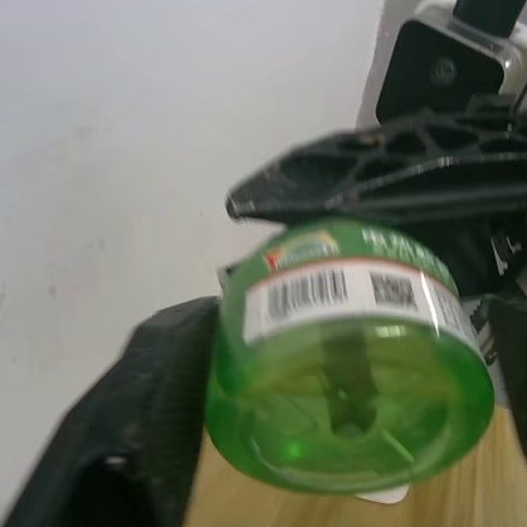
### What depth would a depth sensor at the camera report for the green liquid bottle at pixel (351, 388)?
86 millimetres

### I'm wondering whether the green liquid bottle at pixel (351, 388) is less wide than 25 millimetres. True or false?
false

